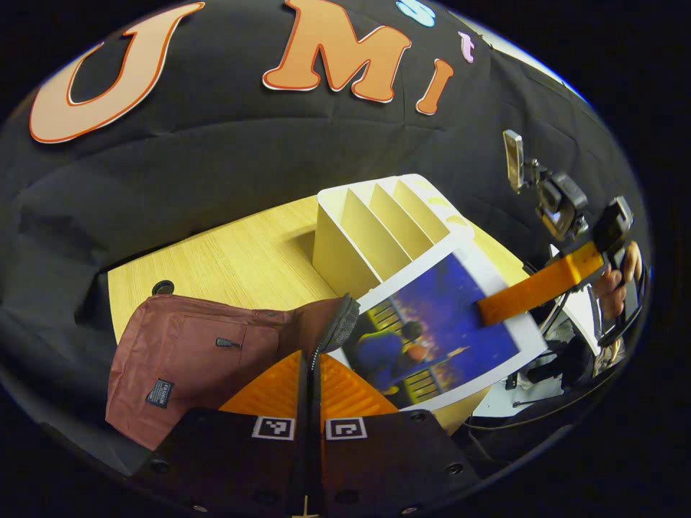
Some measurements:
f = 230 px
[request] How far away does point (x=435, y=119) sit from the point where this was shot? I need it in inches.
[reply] 26.1 inches.
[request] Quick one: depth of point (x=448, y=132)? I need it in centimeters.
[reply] 80.5 centimeters.
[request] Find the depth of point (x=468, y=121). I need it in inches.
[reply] 32.4 inches.
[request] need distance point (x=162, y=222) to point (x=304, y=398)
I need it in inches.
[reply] 19.3 inches.
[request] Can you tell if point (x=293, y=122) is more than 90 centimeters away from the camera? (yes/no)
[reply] No.
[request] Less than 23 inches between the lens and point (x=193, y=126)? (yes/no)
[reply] Yes.
